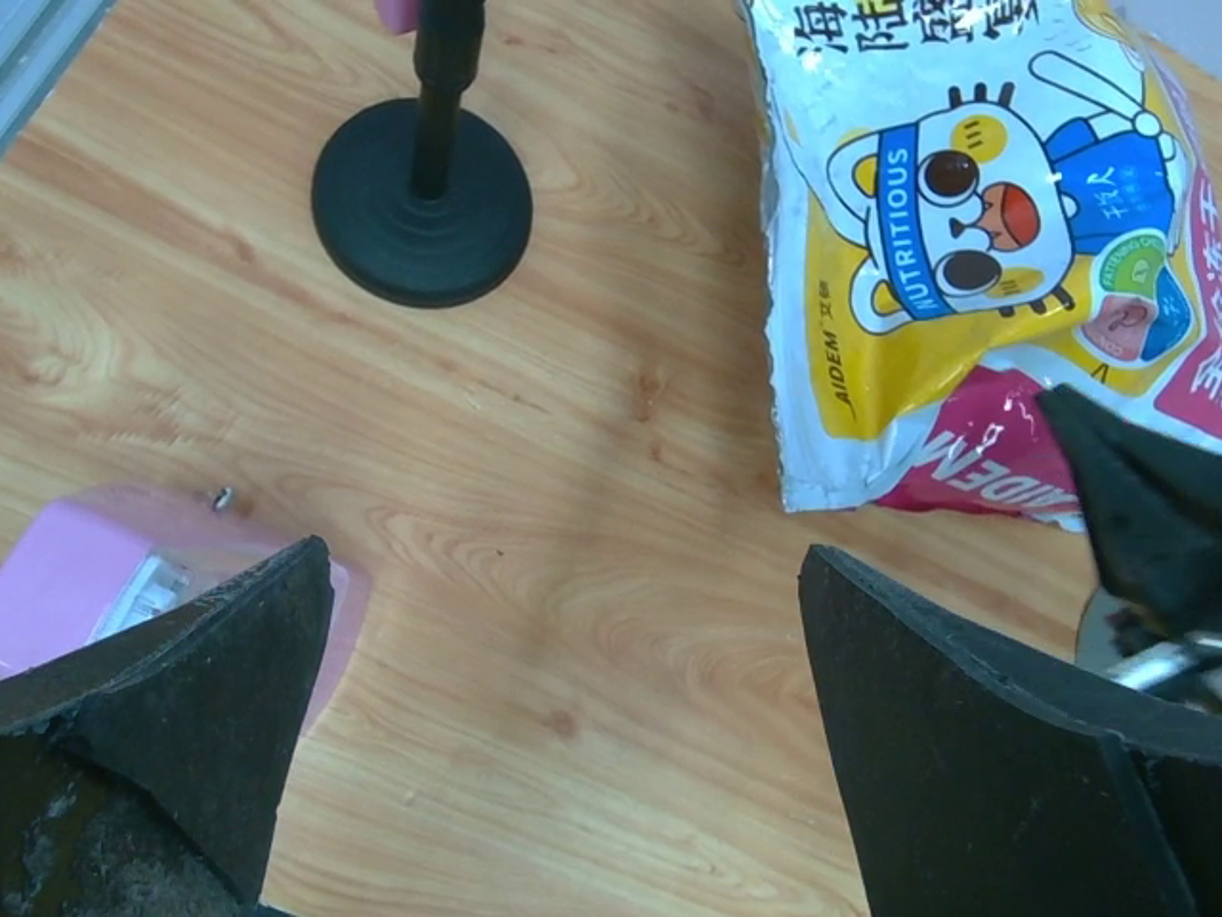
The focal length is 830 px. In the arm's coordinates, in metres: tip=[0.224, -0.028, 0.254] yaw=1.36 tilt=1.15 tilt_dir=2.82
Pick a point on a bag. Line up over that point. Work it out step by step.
Bag: pixel (993, 228)
Going straight down, the gripper lands at: (442, 627)
Gap right in the picture ≈ 0.212 m
Gap up in the picture ≈ 0.162 m
Picture right, in the arm's axes = (cos(yaw), sin(yaw)) = (cos(1.36), sin(1.36)) = (0.209, 0.978)
Picture up, in the arm's axes = (-sin(yaw), cos(yaw)) = (-0.978, 0.209)
Move = gap right · picture right + gap up · picture up = 0.212 · (0.209, 0.978) + 0.162 · (-0.978, 0.209) = (-0.114, 0.241) m
New position = tip + move = (0.224, -0.028) + (-0.114, 0.241) = (0.110, 0.213) m
Distance to move = √((-0.114)² + 0.241²) = 0.267 m
Lined up before moving (within 0.02 m)? 0.267 ≥ 0.02, so no
